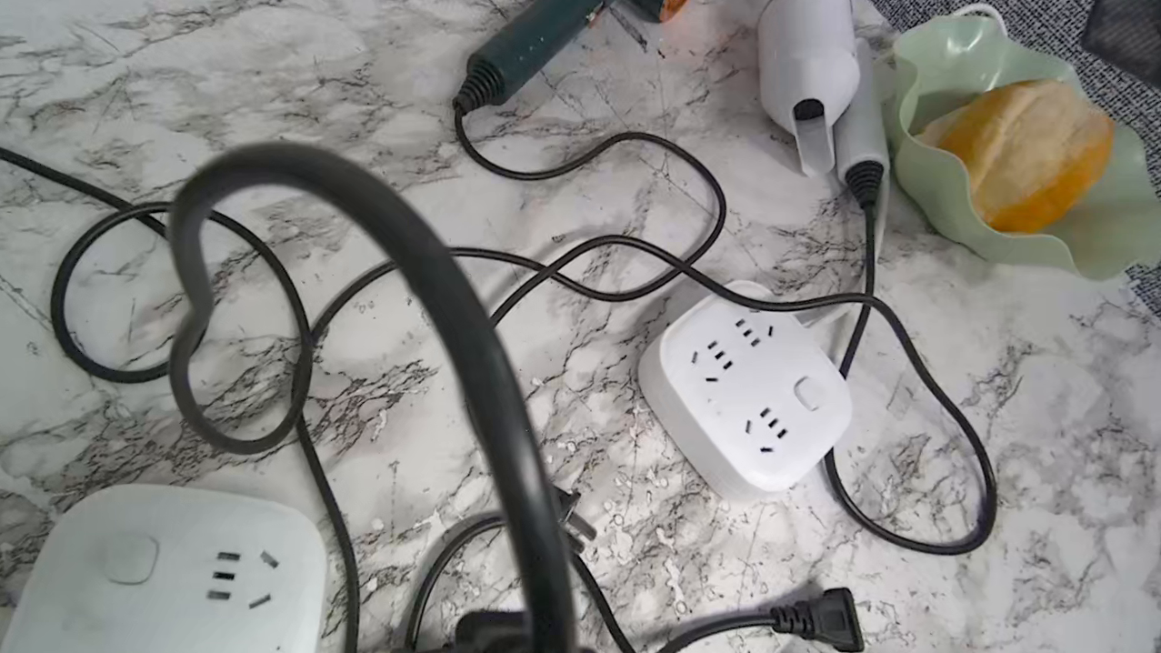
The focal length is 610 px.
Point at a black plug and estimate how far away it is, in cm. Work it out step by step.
Location: (821, 619)
Edges: (787, 633), (858, 617)
Apparent size = sqrt((858 - 787)**2 + (633 - 617)**2) = 73 px
Actual size ~ 3.6 cm
Distance = focal length * actual size / apparent size = 610 * 3.6 / 73 = 30.1 cm
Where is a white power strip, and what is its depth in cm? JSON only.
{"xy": [742, 384], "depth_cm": 31.4}
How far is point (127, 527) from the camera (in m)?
0.216
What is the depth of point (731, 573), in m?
0.302
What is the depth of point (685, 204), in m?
0.398
